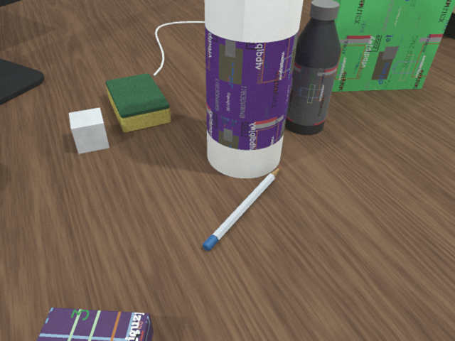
- the sponge at <138, 102> depth: 0.481 m.
- camera depth of the cube at <88, 130>: 0.429 m.
- measured depth of the spot at pixel <151, 118>: 0.481 m.
- depth reading for the spot at pixel <166, 45>: 0.693 m.
- the pencil at <239, 212>-the spot at pixel <154, 75> closer to camera: The pencil at <239, 212>.
- viewer distance to the bottle at <314, 69>: 0.424 m.
- dist the sponge at <138, 102> to the bottle at <314, 69>: 0.224 m.
- the spot at pixel <328, 16> distance to camera: 0.397 m.
